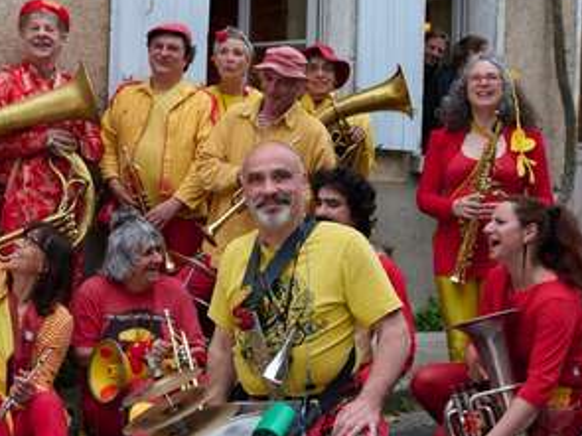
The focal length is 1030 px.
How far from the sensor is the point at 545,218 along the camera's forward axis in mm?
3860

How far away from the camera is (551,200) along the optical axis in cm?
442

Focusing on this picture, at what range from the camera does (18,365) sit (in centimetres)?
393

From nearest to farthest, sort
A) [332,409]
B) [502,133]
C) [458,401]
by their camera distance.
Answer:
[332,409], [458,401], [502,133]

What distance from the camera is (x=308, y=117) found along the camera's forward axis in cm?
468

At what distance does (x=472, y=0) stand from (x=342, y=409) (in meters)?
5.82

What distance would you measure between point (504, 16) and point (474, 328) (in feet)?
16.4

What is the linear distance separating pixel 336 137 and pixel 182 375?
2.42 metres

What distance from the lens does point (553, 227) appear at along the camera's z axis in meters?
3.86

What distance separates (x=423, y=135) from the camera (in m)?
7.78

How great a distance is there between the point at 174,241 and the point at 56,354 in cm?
125

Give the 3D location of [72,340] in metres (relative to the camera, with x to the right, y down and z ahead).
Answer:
(-0.87, 0.49, 4.04)

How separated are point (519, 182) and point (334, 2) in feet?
9.04

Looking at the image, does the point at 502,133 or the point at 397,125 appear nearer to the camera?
the point at 502,133

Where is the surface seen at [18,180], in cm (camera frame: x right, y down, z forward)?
(-127, -18, 470)

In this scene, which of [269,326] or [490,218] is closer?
[269,326]

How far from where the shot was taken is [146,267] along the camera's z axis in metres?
4.02

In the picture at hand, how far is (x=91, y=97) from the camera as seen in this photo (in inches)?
183

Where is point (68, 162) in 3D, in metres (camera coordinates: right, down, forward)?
(-1.05, -0.26, 4.75)

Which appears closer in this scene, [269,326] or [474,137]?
[269,326]

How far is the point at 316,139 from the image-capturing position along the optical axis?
15.2 ft

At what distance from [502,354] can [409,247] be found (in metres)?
3.75

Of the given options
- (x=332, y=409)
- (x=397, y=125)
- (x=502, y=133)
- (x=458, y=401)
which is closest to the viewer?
(x=332, y=409)
